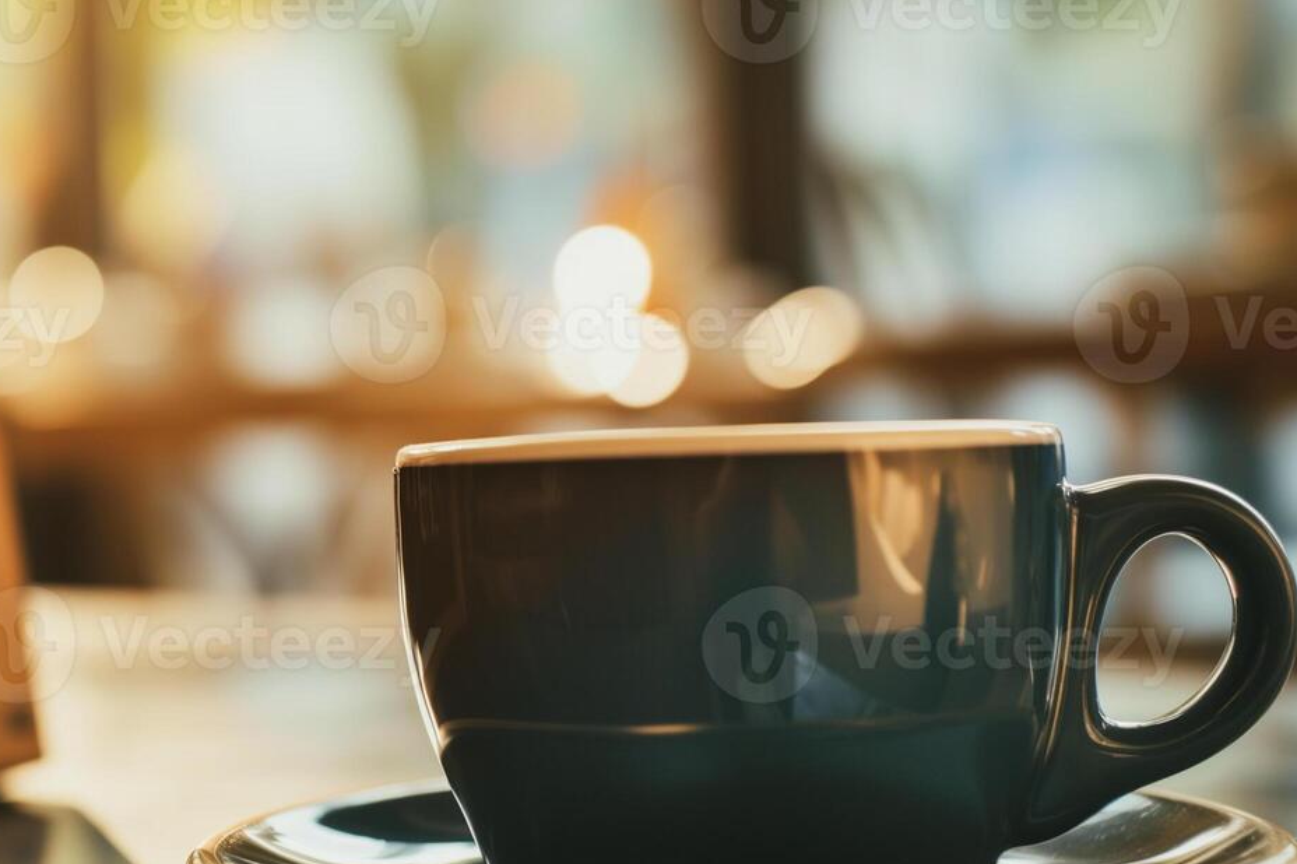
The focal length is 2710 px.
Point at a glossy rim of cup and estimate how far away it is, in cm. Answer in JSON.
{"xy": [731, 441], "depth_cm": 35.2}
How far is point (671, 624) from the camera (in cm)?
35.2
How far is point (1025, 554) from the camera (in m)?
0.365
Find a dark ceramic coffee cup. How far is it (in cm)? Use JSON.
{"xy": [798, 659], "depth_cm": 35.1}
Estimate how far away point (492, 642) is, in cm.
36.8
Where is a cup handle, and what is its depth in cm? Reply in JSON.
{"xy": [1226, 695], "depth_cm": 36.9}
